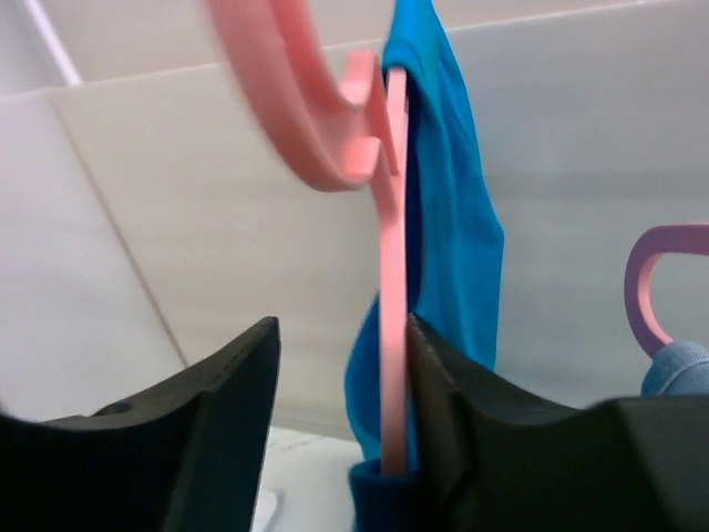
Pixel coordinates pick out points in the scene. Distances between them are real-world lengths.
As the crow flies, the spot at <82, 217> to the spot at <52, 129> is 111 mm.
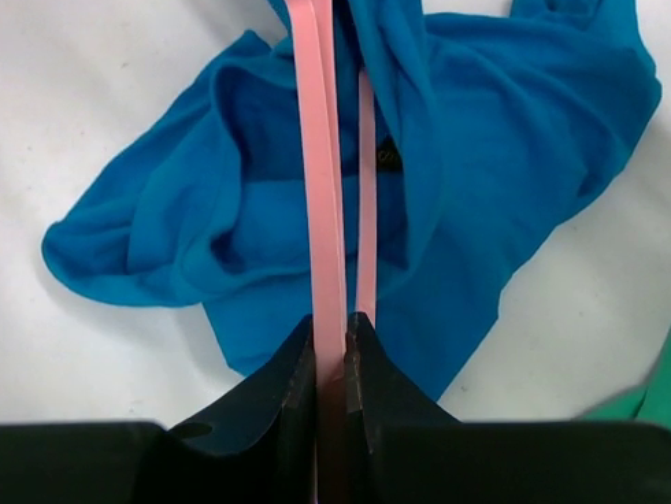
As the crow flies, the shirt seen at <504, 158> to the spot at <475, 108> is 34 mm.
